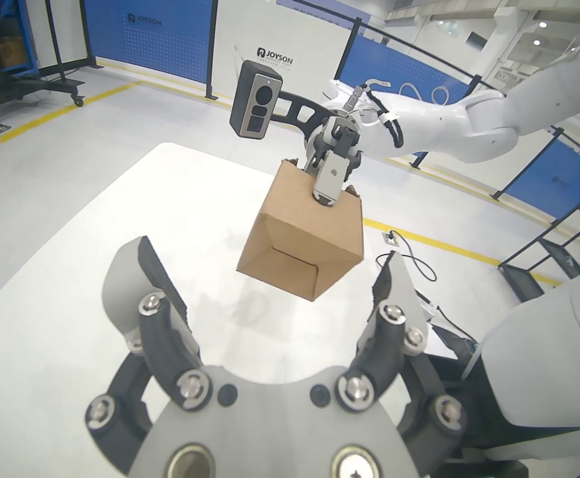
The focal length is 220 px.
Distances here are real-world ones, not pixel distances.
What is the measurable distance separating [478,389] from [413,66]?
296.8 centimetres

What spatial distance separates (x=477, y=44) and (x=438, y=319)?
452.8 centimetres

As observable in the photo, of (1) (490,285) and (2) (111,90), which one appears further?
(2) (111,90)

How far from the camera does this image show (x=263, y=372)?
0.284m

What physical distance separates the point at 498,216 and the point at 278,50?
130.08 inches

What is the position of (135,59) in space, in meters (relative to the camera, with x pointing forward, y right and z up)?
(2.429, -1.702, 2.213)

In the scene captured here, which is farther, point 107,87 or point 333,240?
point 107,87

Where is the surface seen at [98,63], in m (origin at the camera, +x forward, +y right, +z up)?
(2.509, -2.275, 2.296)

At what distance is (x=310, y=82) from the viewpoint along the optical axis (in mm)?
2441

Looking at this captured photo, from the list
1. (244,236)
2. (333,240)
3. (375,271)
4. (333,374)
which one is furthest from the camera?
(375,271)

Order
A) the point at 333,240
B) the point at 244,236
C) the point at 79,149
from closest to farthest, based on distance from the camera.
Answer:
the point at 333,240, the point at 244,236, the point at 79,149

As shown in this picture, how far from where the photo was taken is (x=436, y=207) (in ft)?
7.411

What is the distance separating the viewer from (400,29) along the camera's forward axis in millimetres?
3116

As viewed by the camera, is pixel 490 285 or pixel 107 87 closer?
pixel 490 285

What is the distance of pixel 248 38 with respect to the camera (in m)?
2.208

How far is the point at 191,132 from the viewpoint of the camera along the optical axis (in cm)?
195.5

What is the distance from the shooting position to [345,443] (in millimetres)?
49

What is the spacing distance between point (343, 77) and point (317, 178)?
9.562 feet

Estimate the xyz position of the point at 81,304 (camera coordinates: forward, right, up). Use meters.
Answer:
(0.269, -0.255, -0.081)

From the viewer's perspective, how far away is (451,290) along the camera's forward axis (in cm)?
144.4

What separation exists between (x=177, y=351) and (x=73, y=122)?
7.807ft

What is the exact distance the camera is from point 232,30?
85.24 inches

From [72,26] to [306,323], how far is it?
382.1cm
